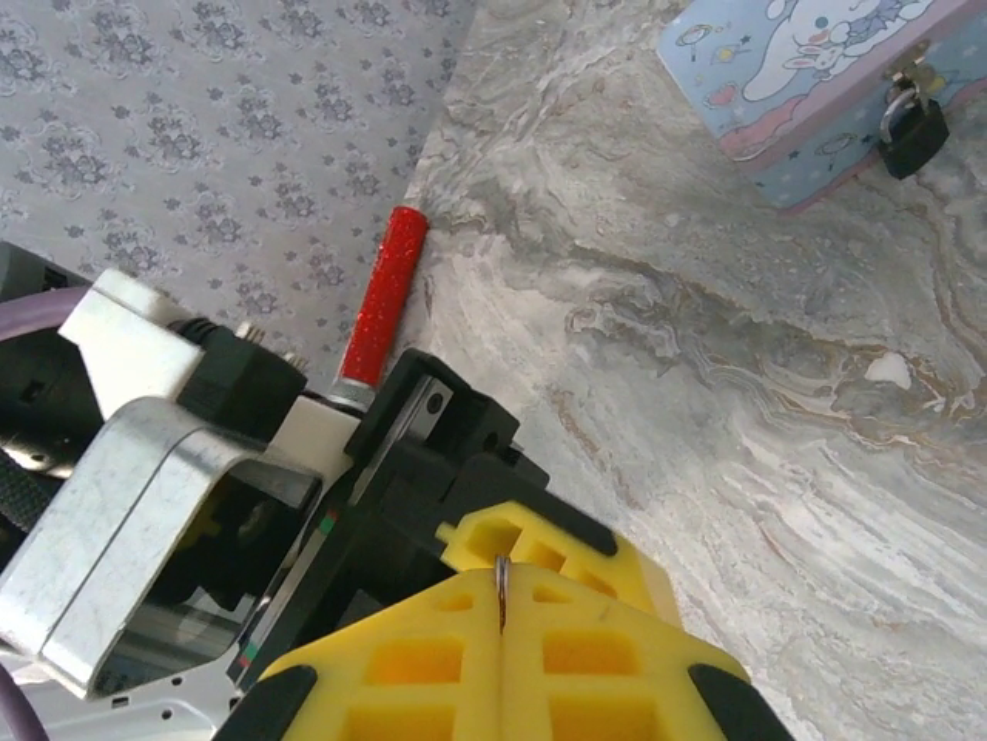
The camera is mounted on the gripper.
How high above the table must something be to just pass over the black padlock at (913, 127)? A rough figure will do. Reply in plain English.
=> Its top is 4 cm up.
